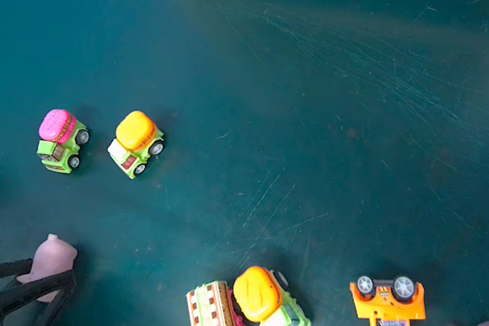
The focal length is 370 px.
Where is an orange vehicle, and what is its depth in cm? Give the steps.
Location: (389, 302)
Edges: (356, 308), (424, 308)
Apparent size = 424 - 356 = 68 px
Real size ≈ 4.0 cm
Distance from the camera = focal length · real size / apparent size = 370 · 4.0 / 68 = 21.8 cm
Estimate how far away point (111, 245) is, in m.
0.320
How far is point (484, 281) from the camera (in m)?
0.236
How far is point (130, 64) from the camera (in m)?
0.388
